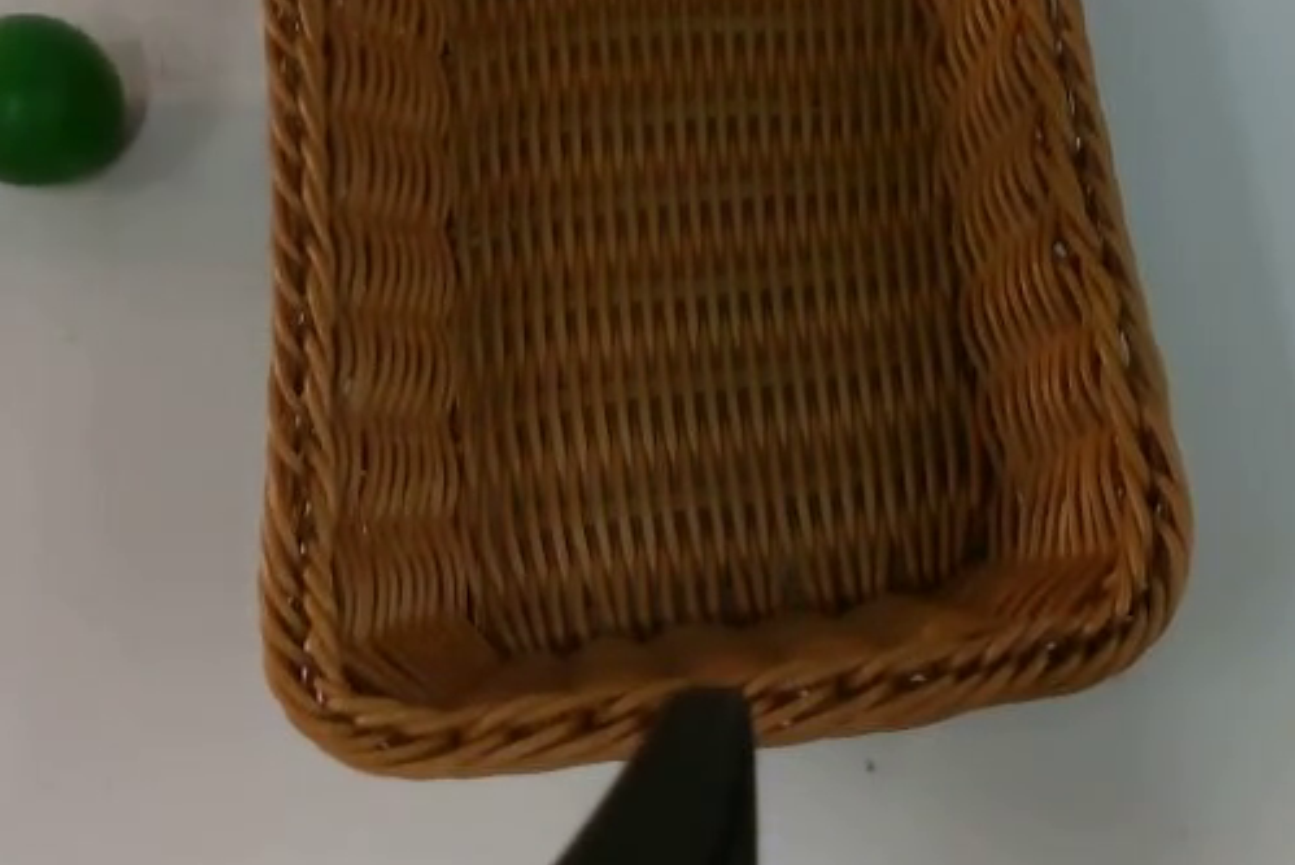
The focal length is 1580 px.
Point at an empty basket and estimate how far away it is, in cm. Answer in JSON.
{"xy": [317, 351], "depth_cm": 34.2}
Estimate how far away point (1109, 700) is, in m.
0.38
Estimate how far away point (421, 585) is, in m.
0.36
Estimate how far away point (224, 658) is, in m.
0.39
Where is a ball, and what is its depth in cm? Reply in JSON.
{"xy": [53, 97], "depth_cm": 40.2}
